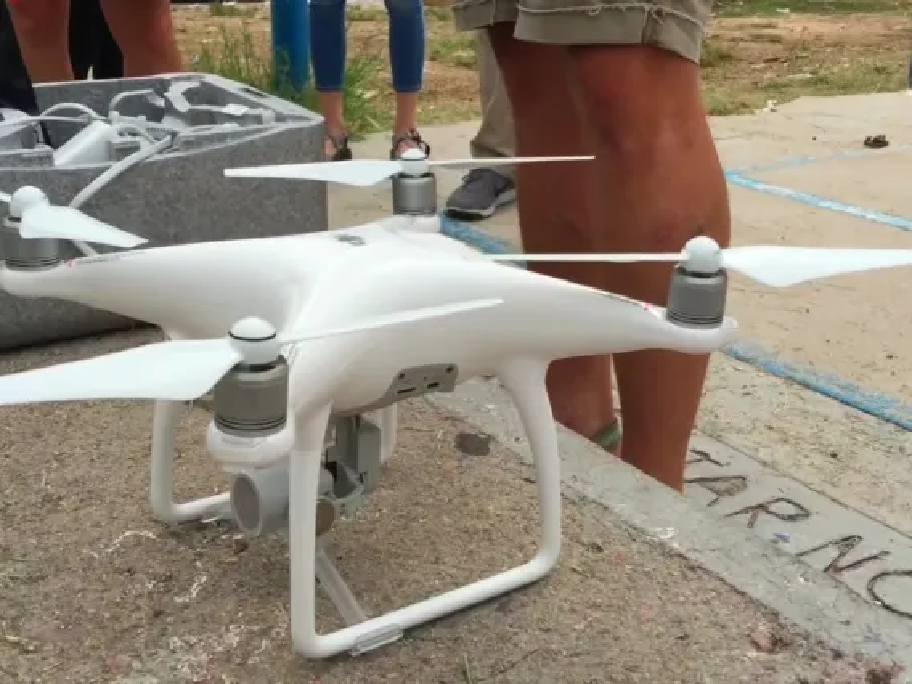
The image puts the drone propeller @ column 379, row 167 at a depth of 1122 mm.
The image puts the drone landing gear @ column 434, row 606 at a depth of 1066 mm.
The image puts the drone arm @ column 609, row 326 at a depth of 987 mm.
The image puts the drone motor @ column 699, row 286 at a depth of 954 mm.
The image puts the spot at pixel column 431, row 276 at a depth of 984 mm.
